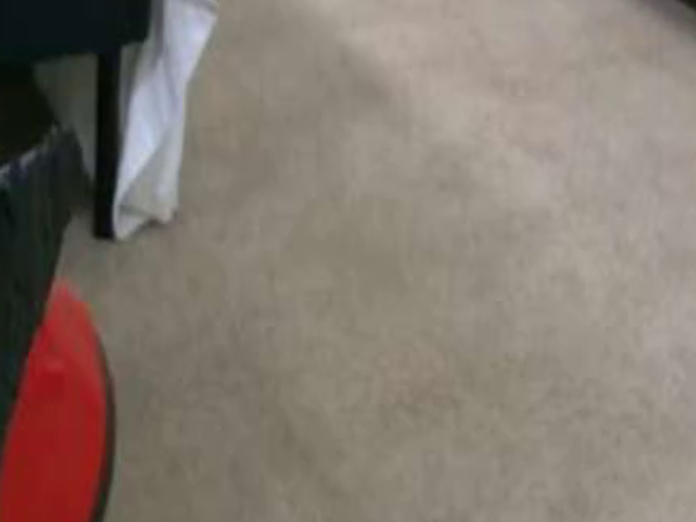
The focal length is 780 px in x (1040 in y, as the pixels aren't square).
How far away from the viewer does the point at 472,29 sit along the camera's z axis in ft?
4.883

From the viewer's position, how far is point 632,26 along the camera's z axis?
5.455 feet

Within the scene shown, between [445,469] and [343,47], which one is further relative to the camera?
[343,47]

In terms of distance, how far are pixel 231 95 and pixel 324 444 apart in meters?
0.529

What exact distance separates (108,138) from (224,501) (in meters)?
0.331

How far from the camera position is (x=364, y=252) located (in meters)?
0.962

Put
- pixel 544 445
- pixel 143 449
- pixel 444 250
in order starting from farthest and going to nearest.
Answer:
pixel 444 250
pixel 544 445
pixel 143 449

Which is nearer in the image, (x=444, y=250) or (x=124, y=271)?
(x=124, y=271)

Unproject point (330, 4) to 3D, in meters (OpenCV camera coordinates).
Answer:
(-0.033, -0.366, 1.447)

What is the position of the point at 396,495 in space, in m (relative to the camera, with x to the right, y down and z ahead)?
(0.044, 0.160, 0.734)

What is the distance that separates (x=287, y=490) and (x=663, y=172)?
32.16 inches

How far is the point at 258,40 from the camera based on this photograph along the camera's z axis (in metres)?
1.288

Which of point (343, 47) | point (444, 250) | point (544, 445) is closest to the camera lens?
point (544, 445)

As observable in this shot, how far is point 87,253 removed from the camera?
0.864m

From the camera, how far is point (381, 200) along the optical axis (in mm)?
1042

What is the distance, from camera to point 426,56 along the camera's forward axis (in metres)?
1.375

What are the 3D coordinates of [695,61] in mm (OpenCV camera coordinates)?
(717, -310, 1586)

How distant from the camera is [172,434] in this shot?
727 millimetres

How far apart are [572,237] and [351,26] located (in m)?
0.534

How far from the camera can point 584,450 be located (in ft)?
2.677

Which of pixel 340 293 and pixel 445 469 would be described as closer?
pixel 445 469

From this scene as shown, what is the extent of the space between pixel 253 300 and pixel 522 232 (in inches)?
15.45

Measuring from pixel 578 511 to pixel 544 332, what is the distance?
20.2 cm
